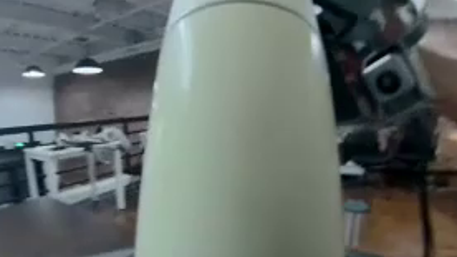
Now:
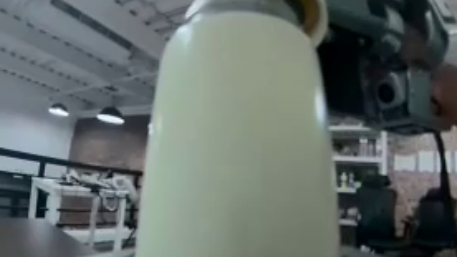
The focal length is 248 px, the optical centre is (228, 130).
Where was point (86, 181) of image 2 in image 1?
[77, 141]
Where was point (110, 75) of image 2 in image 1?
[77, 25]
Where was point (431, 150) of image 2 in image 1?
hidden
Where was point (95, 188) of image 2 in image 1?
[87, 145]
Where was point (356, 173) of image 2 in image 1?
hidden
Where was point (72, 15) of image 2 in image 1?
out of view
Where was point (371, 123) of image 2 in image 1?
moved
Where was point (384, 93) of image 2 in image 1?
moved
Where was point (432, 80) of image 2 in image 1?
moved
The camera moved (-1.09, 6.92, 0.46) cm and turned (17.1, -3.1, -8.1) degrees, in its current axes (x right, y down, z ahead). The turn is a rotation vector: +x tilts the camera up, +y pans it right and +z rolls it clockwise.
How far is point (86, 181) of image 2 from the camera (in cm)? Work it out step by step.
In image 1: (77, 141)
Lens distortion: too large to triangulate
Depth by eye ~ 205.0 cm
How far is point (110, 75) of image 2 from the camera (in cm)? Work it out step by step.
In image 1: (77, 25)
Lens distortion: too large to triangulate
Depth by eye ~ 448.3 cm
